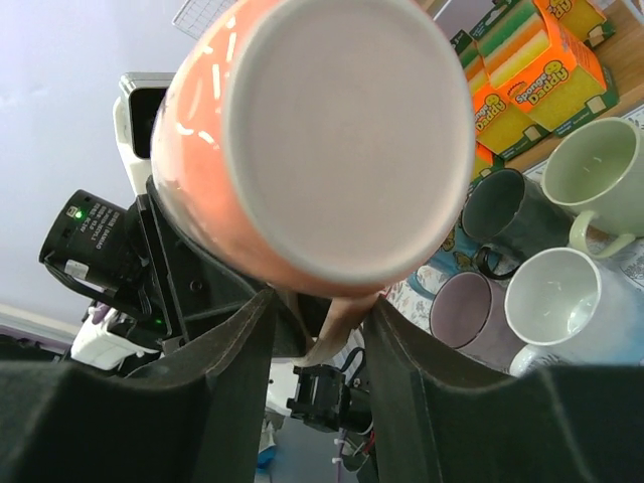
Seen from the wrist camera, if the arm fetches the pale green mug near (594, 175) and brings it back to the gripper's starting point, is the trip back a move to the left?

yes

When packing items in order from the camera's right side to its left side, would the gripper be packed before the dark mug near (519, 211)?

no

